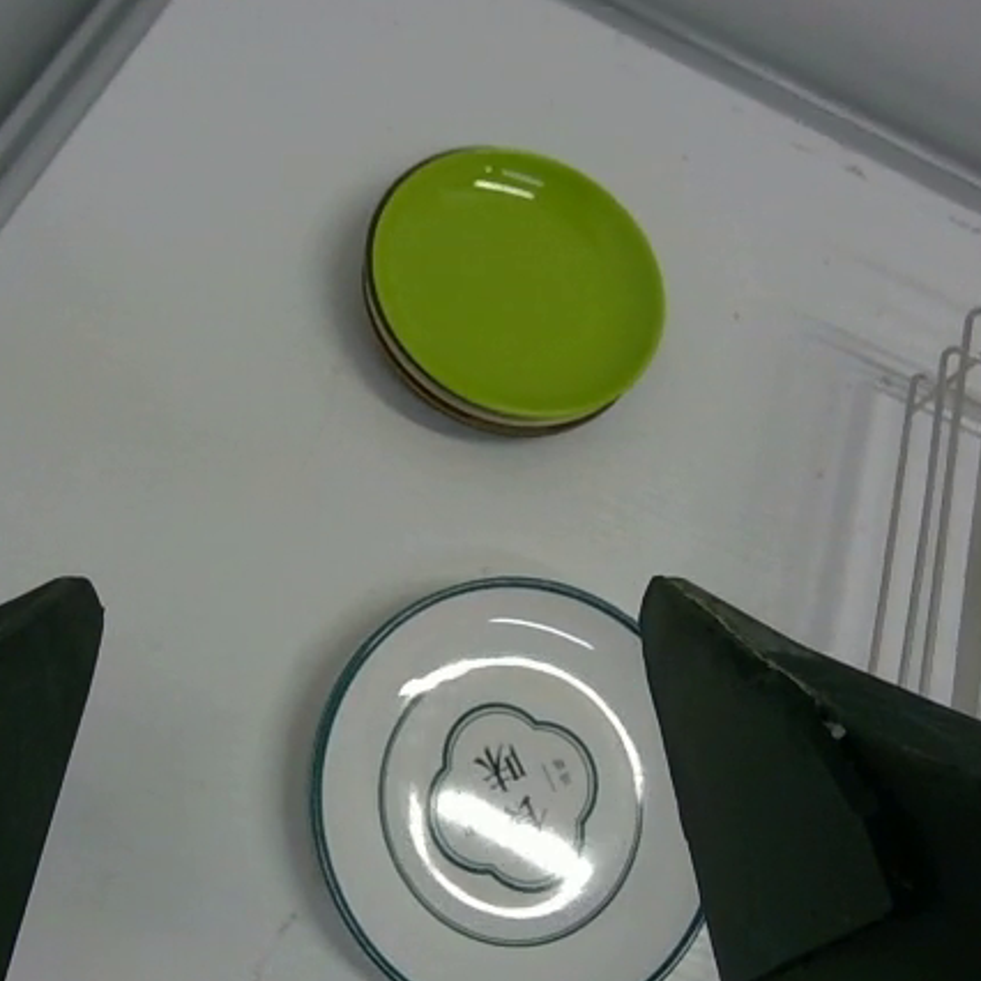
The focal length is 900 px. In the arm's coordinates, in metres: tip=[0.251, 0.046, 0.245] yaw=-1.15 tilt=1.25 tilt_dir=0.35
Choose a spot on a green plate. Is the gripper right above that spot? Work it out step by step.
Green plate: pixel (519, 289)
Where the gripper would land: (261, 731)
Error right in the picture: about 0.116 m
Error up in the picture: about 0.219 m
Picture right, in the arm's axes = (cos(yaw), sin(yaw)) = (cos(-1.15), sin(-1.15)) = (0.408, -0.913)
Picture up, in the arm's axes = (-sin(yaw), cos(yaw)) = (0.913, 0.408)
Move = error right * picture right + error up * picture up = 0.116 * (0.408, -0.913) + 0.219 * (0.913, 0.408) = (0.247, -0.017) m
New position = tip + move = (0.251, 0.046) + (0.247, -0.017) = (0.498, 0.029) m
Distance to move = sqrt(0.247^2 + (-0.017)^2) = 0.248 m
Lined up (within 0.02 m)? 0.248 >= 0.02, so no
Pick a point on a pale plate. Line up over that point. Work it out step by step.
Pale plate: pixel (503, 853)
Where the gripper would land: (261, 731)
Error right in the picture: about 0.104 m
Error up in the picture: about -0.049 m
Picture right, in the arm's axes = (cos(yaw), sin(yaw)) = (cos(-1.15), sin(-1.15)) = (0.408, -0.913)
Picture up, in the arm's axes = (-sin(yaw), cos(yaw)) = (0.913, 0.408)
Move = error right * picture right + error up * picture up = 0.104 * (0.408, -0.913) + (-0.049) * (0.913, 0.408) = (-0.002, -0.115) m
New position = tip + move = (0.251, 0.046) + (-0.002, -0.115) = (0.249, -0.069) m
Distance to move = sqrt((-0.002)^2 + (-0.115)^2) = 0.115 m
Lined up before moving (within 0.02 m)? 0.115 >= 0.02, so no
